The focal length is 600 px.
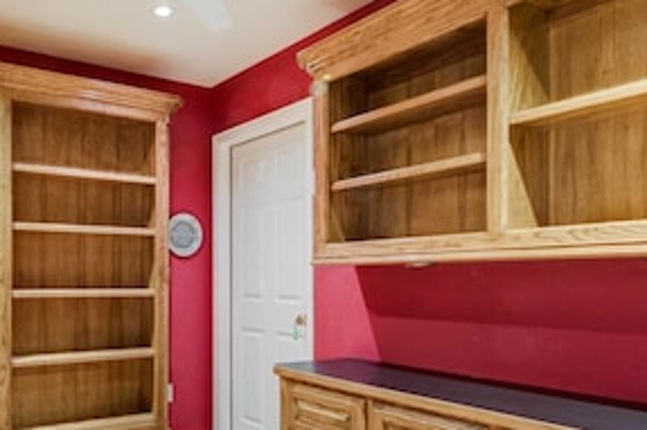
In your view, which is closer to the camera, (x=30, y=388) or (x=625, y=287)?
(x=625, y=287)

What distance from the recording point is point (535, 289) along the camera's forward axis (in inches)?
101

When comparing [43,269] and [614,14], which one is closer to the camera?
[614,14]

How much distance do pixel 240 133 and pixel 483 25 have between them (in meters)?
1.87

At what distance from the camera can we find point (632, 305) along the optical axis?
7.58 feet

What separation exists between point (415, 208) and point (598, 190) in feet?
2.51

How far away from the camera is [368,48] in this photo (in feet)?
9.10

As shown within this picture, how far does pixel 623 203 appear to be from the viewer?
2.32 meters

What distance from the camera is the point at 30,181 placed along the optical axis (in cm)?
339

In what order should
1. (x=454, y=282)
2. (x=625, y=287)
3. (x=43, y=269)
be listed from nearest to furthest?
(x=625, y=287) < (x=454, y=282) < (x=43, y=269)

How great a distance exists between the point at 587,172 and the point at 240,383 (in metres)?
2.52

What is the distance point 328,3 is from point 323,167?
0.89 m

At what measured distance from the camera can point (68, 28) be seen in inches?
126

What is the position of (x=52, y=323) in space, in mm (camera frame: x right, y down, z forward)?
(-1664, 660, 3386)

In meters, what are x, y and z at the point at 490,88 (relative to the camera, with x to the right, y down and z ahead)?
(0.54, -0.43, 2.38)

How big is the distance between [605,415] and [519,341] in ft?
1.89

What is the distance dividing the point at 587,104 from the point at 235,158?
2.48 metres

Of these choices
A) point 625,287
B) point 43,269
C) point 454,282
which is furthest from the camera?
point 43,269

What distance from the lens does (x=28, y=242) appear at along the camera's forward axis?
131 inches

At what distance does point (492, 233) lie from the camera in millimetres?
2304

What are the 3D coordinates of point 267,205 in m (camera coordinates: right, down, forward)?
(-0.40, -0.05, 3.93)

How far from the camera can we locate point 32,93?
3.13 m

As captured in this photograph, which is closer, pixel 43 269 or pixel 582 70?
pixel 582 70
